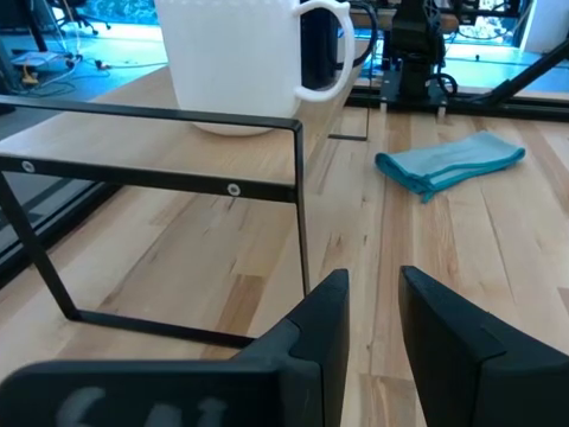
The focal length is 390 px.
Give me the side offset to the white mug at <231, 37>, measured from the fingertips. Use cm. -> 6.8cm left
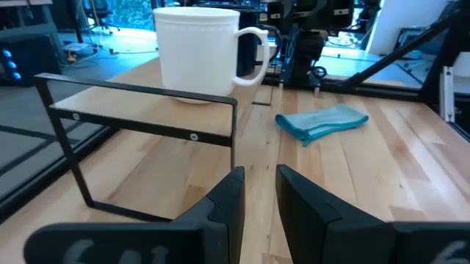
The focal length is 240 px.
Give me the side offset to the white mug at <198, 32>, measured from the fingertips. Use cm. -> 4.6cm left
